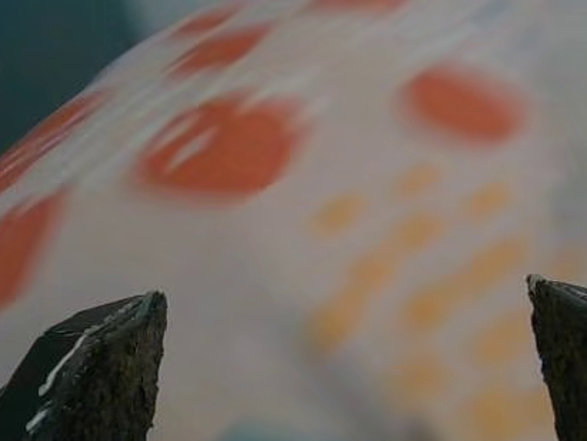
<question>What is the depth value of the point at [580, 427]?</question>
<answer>around 87 millimeters</answer>
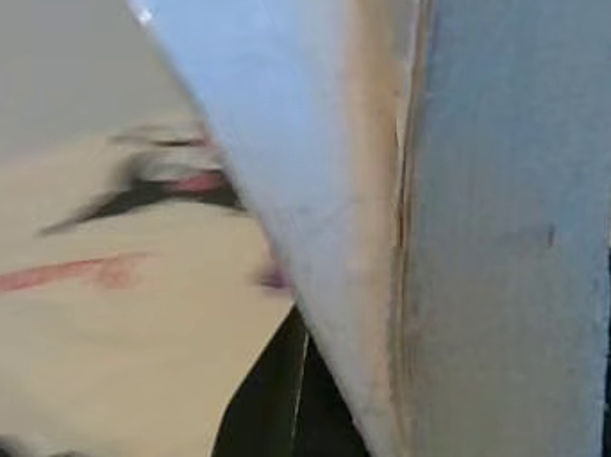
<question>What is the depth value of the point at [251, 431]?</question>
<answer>around 70 millimeters</answer>
